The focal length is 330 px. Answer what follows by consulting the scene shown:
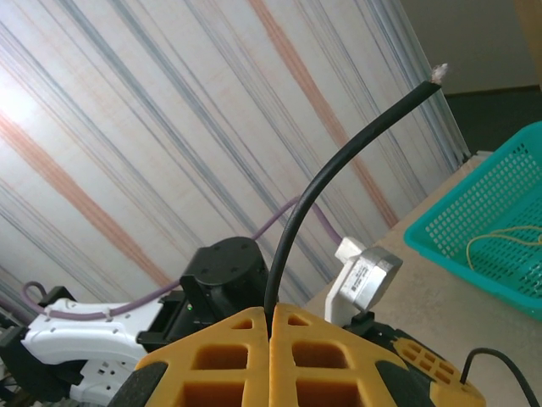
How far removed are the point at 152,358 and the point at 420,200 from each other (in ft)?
3.06

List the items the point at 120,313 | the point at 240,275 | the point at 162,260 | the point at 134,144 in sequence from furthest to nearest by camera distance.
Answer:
the point at 162,260 > the point at 134,144 > the point at 120,313 > the point at 240,275

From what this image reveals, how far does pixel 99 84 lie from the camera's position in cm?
62.1

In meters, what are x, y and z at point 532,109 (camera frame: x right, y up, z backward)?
(1.640, 0.570, -2.060)

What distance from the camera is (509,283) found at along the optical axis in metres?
0.52

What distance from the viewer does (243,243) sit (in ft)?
0.93

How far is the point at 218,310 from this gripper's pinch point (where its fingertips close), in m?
0.18

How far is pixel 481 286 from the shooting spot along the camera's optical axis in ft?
1.42

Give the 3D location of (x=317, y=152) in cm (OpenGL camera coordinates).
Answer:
(11.2, 11.5, -77.9)

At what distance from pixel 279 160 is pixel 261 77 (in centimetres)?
18.2

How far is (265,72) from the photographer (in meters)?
0.70

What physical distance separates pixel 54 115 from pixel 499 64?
270.5 cm

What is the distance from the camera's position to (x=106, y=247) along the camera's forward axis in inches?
27.23

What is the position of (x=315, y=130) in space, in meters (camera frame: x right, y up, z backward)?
(0.107, 0.164, -0.767)

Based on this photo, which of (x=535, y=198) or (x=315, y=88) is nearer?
(x=535, y=198)

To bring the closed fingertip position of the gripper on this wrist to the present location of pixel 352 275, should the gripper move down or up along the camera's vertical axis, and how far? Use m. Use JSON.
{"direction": "down", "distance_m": 0.020}

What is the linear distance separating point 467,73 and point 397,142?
7.368 feet

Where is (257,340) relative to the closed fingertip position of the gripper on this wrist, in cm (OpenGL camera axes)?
(-0.3, 0.4, 2.2)

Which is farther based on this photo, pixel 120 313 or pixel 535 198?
pixel 535 198

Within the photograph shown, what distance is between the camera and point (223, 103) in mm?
694

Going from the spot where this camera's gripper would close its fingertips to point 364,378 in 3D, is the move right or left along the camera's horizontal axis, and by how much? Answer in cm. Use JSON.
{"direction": "right", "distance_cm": 1.6}

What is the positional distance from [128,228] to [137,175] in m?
0.11

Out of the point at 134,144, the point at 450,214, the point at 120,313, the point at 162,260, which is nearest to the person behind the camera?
the point at 120,313

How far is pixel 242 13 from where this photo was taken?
66.6 centimetres

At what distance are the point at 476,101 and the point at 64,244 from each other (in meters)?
2.92

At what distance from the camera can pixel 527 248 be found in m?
0.54

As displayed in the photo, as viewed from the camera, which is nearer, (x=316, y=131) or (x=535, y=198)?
(x=535, y=198)
